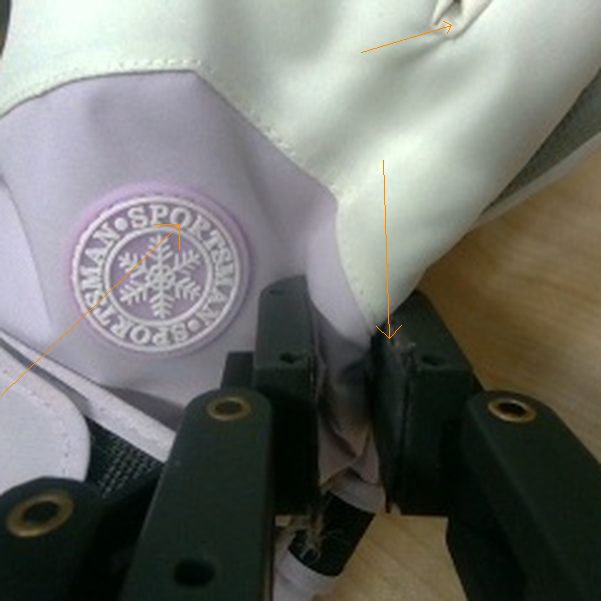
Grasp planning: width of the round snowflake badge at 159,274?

2.7 cm

